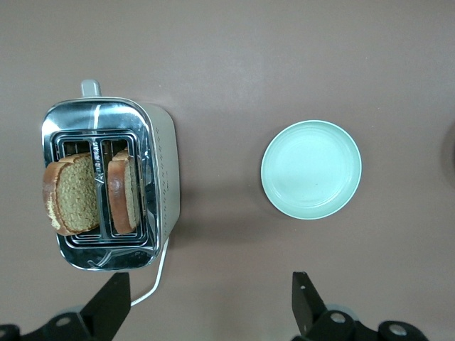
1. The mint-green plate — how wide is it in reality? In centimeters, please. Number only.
19.8
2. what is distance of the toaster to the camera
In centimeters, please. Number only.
36.2
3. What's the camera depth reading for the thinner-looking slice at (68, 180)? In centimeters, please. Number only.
35.3
